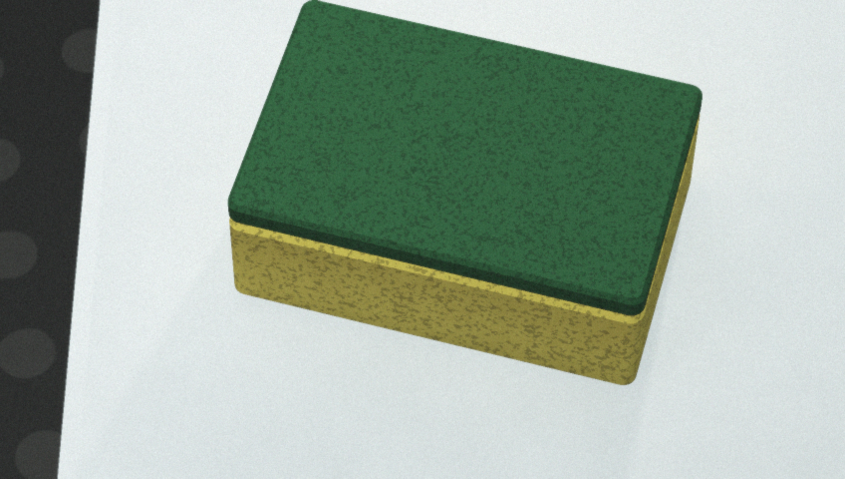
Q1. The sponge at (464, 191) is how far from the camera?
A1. The sponge at (464, 191) is at a depth of 61.2 cm.

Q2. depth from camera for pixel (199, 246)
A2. From where the picture was taken, pixel (199, 246) is about 64.5 cm away.

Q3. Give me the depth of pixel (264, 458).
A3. From where the picture was taken, pixel (264, 458) is about 61.6 cm away.

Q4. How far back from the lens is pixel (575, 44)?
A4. From the viewpoint of this photo, pixel (575, 44) is 67.7 cm away.

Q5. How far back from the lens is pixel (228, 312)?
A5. The camera's distance to pixel (228, 312) comes out to 63.6 cm.

